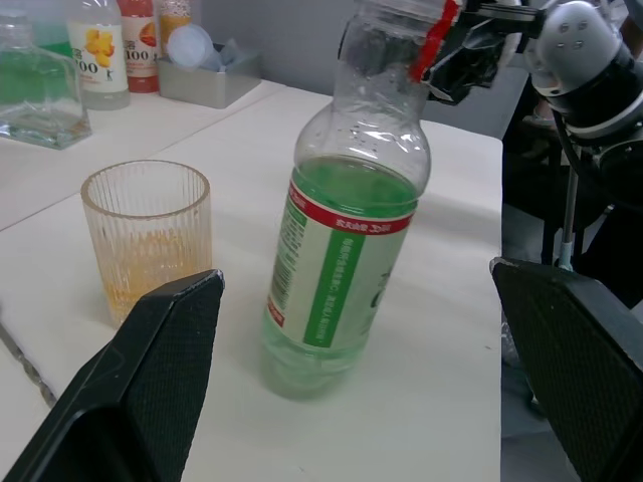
> What is the depth value of the little yellow-orange liquid @ column 142, row 282 in inches? Leave out the unit.
9.1
> What is the depth value of the spot at pixel column 358, row 200 in inches? Leave out the unit.
6.8
> What is the depth value of the spot at pixel column 36, row 98 in inches? Leave out the unit.
16.1
> What is the depth value of the spot at pixel column 601, row 462 in inches? Leave out the unit.
2.5
> What is the depth value of the spot at pixel column 301, row 463 in inches? Leave out the unit.
7.9
> What is the depth value of the spot at pixel column 114, row 168 in inches? Leave out the unit.
9.3
